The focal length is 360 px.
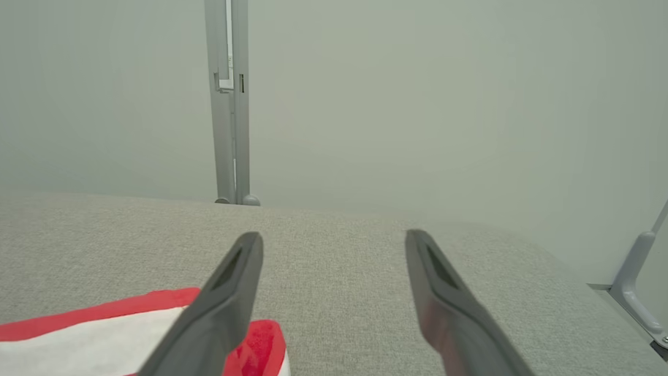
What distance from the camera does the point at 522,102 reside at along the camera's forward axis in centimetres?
71.7

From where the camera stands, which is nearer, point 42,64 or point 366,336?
point 366,336

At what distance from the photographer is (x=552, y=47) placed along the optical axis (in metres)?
0.687

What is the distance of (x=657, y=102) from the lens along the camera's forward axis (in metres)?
0.728

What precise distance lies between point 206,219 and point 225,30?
0.400m

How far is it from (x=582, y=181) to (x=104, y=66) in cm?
98.4

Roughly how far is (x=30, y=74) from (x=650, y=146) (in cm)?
123.8

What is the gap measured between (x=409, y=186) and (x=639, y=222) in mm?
551

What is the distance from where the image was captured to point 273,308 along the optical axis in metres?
0.288

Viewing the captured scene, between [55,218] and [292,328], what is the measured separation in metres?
0.307

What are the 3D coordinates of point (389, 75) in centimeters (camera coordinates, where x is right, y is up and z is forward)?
(10.4, 20.9, 69.0)

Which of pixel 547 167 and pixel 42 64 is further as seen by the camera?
pixel 547 167

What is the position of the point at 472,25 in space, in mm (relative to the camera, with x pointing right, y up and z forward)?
(248, 289, 668)

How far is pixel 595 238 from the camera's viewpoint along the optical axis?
0.835m

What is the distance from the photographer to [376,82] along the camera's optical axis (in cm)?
69.2

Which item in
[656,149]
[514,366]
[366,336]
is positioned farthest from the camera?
[656,149]

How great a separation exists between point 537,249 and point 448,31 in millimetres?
420

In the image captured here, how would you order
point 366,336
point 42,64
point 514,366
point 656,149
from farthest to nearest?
point 656,149 → point 42,64 → point 366,336 → point 514,366

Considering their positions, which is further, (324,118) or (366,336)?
(324,118)

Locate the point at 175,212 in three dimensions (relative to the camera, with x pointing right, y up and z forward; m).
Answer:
(-0.190, -0.029, 0.424)

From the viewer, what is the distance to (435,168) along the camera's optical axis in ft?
2.474

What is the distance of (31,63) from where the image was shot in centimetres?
64.4

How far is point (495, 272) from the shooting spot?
0.386 m
